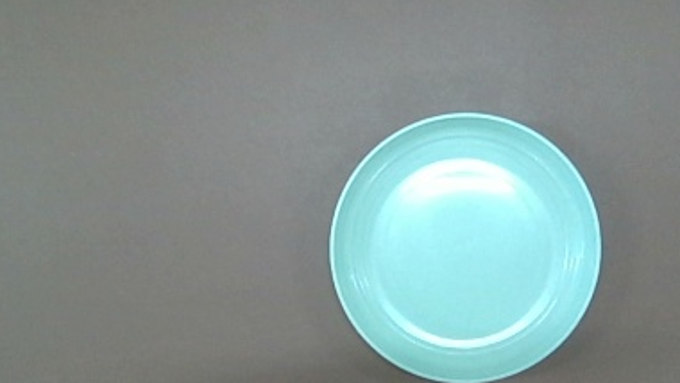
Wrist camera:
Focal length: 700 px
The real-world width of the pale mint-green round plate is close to eight inches.
